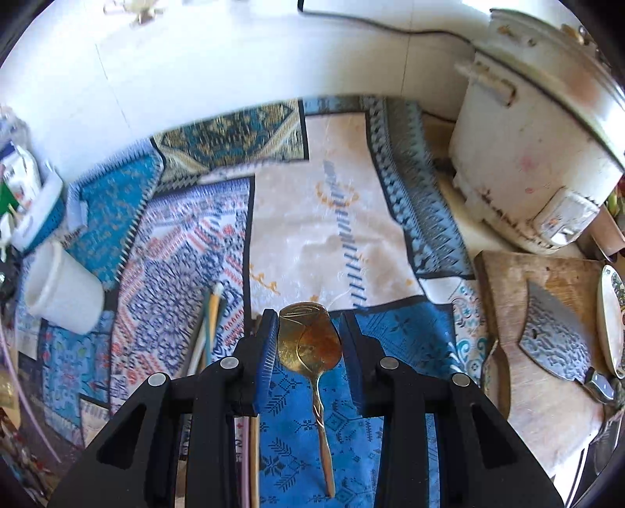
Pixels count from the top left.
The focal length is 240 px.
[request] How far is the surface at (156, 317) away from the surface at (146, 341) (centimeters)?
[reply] approximately 2.9cm
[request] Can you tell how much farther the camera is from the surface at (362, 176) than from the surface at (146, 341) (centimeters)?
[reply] approximately 9.8cm
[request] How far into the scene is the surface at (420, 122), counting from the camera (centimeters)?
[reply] approximately 27.3cm
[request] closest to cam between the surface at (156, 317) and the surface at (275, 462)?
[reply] the surface at (275, 462)
